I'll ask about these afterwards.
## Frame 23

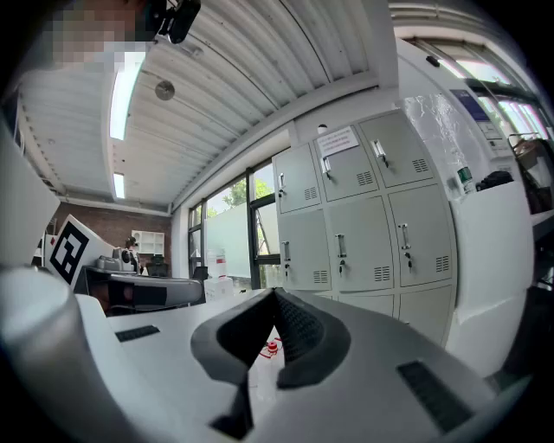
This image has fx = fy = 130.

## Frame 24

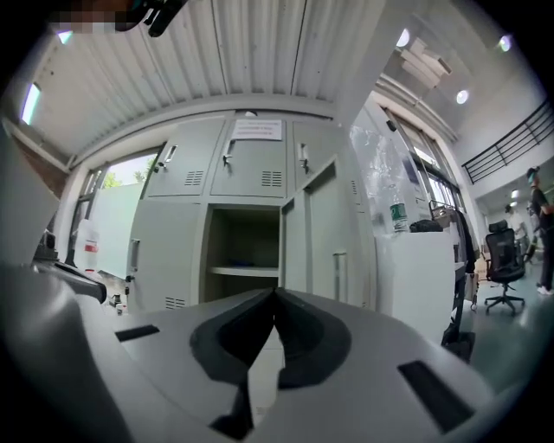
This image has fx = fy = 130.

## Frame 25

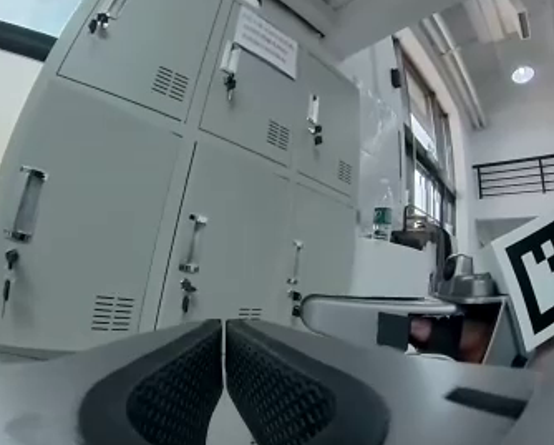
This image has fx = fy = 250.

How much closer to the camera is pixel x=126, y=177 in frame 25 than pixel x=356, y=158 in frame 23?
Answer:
0.21 metres
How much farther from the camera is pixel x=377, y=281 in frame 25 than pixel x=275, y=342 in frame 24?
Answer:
0.51 metres
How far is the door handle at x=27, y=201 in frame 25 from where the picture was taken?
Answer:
Roughly 0.24 metres
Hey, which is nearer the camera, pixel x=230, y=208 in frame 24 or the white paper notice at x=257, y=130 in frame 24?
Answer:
Pixel x=230, y=208 in frame 24
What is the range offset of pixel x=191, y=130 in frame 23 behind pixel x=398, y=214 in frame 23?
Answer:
Roughly 1.02 metres
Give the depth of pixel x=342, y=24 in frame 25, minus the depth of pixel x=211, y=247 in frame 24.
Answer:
1.04 metres
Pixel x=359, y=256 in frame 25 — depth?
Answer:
Roughly 0.83 metres
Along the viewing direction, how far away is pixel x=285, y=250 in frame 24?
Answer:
Roughly 0.38 metres
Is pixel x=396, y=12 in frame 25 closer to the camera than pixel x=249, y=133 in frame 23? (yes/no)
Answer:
Yes
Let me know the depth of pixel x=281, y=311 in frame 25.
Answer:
Roughly 0.61 metres
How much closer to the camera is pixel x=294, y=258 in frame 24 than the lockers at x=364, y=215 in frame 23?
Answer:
0.21 metres
